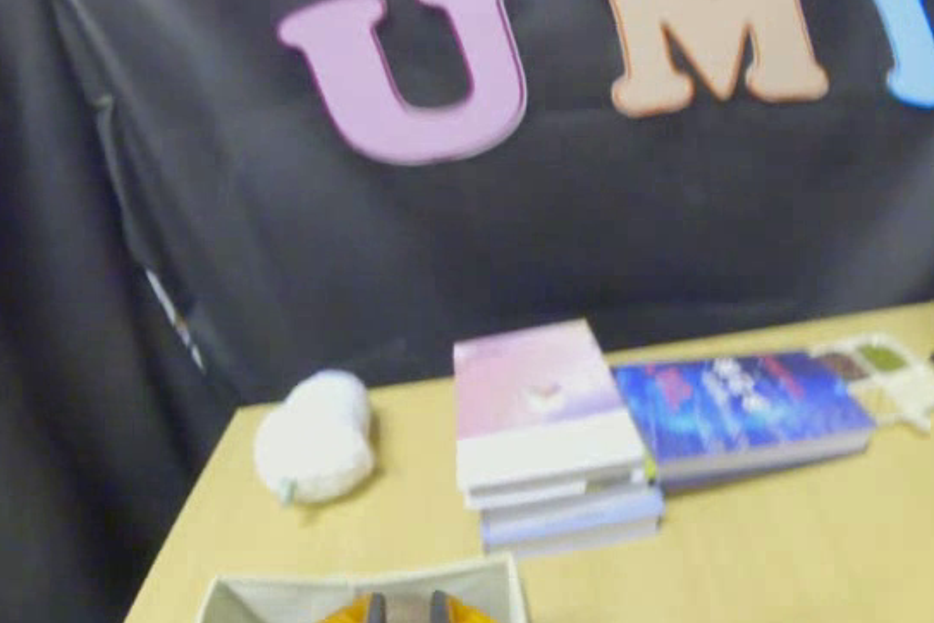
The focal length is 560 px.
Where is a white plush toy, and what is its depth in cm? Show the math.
Pixel: (315, 436)
Endpoints: (254, 443), (370, 434)
Apparent size = √((370 - 254)² + (443 - 434)²) = 116 px
Physical size ≈ 12.7 cm
Distance from the camera = focal length · physical size / apparent size = 560 · 12.7 / 116 = 61.3 cm
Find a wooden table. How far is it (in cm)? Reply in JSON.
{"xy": [855, 611], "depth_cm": 31.7}
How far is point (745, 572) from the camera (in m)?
0.393
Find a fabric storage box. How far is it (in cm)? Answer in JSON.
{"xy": [270, 604], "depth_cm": 32.7}
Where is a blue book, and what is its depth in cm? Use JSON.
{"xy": [743, 412], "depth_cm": 48.7}
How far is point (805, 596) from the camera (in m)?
0.351
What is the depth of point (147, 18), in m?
0.569
